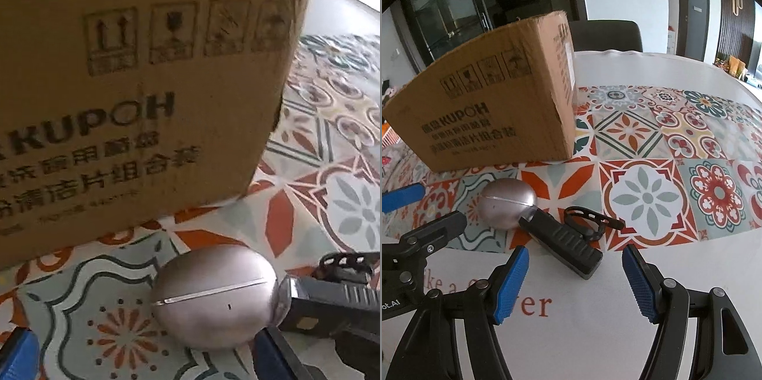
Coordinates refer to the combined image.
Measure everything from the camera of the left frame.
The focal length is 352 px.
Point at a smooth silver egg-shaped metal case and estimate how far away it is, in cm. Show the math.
Pixel: (215, 296)
Endpoints: (152, 297), (277, 297)
Apparent size = 277 - 152 = 125 px
True size ≈ 6.0 cm
Depth = focal length × true size / apparent size = 352 × 6.0 / 125 = 16.9 cm
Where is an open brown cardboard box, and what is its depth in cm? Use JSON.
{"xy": [35, 119], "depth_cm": 11.6}
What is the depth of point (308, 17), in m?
0.41
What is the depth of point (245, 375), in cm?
16.2
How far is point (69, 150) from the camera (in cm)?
13.5
